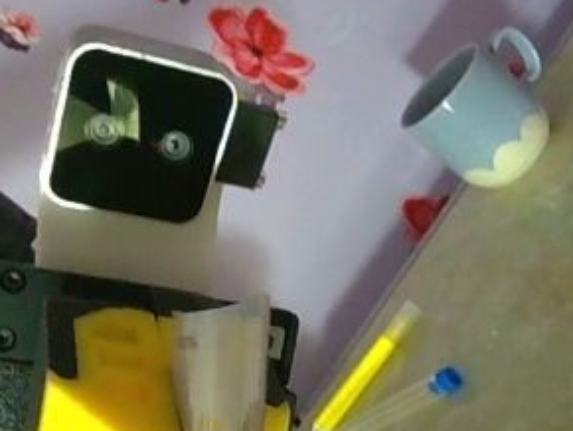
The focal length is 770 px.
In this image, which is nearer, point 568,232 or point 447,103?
point 568,232

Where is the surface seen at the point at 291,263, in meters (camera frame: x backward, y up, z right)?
(-0.793, -0.050, 0.004)

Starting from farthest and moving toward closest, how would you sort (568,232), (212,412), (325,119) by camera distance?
1. (325,119)
2. (568,232)
3. (212,412)

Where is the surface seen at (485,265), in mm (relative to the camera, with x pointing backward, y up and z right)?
(-598, -39, 151)

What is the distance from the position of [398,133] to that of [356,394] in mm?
306

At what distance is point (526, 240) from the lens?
57.3cm

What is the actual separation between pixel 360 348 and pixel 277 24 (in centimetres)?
33.4

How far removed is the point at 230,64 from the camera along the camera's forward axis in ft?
2.538

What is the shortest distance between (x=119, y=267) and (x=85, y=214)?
0.017 metres

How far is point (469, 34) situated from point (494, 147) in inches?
9.69

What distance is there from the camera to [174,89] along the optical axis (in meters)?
0.189

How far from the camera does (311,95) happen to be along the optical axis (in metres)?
0.795

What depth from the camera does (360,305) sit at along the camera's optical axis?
2.662 feet

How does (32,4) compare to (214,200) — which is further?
(32,4)

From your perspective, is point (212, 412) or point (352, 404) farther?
point (352, 404)

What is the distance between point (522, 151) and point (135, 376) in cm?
53.6

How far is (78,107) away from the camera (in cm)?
18.5

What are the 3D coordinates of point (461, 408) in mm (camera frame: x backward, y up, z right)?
(-504, -126, 114)

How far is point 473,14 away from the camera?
2.743ft

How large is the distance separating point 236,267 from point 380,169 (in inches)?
7.20

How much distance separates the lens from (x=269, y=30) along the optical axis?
2.570 ft

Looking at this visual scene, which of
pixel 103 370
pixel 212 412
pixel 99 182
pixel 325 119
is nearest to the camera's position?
pixel 212 412

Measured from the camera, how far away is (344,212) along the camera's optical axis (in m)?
0.806
